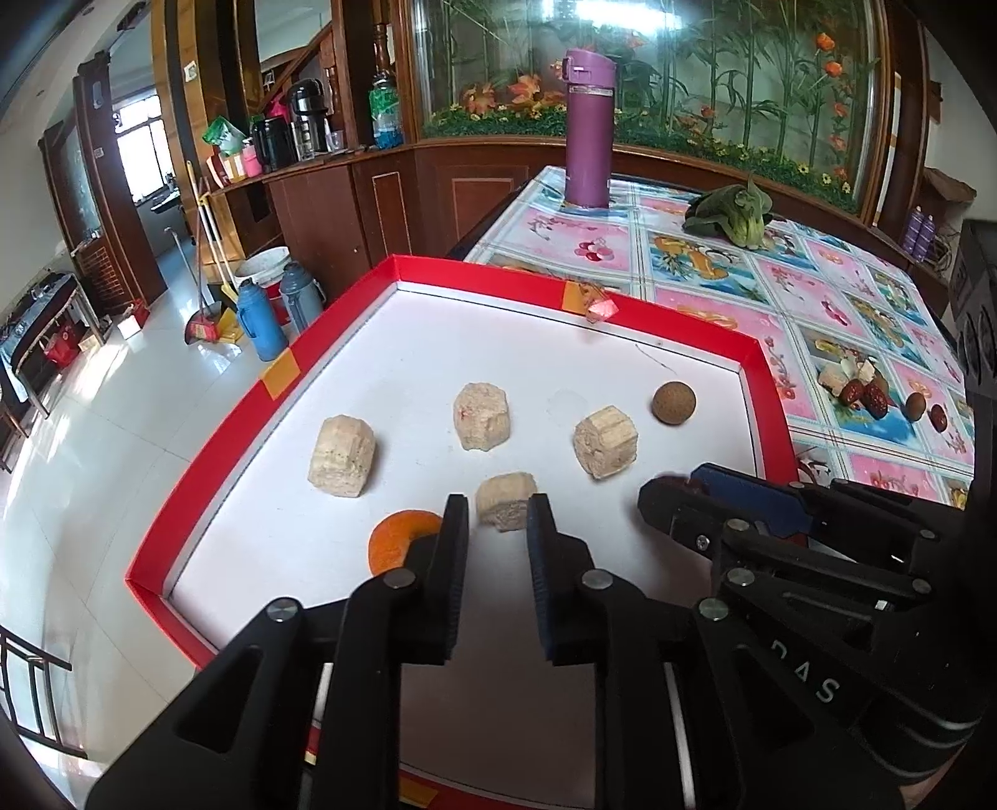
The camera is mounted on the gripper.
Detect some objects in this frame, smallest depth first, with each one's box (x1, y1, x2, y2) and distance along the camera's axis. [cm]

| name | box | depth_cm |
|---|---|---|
| orange tangerine | [368, 510, 442, 576] | 11.4 |
| beige yam chunk | [475, 472, 538, 532] | 13.2 |
| beige yam chunk | [308, 414, 376, 497] | 13.9 |
| beige yam chunk | [573, 406, 638, 480] | 14.7 |
| beige yam chunk | [453, 383, 510, 451] | 16.0 |
| green leafy vegetable | [683, 176, 772, 250] | 34.5 |
| purple bottle | [562, 49, 616, 208] | 43.0 |
| black coffee maker | [251, 117, 298, 172] | 100.2 |
| black coffee maker | [287, 79, 341, 160] | 115.7 |
| blue thermos | [237, 280, 289, 362] | 127.2 |
| blue thermos | [279, 262, 325, 335] | 133.5 |
| white bucket | [233, 247, 291, 287] | 139.7 |

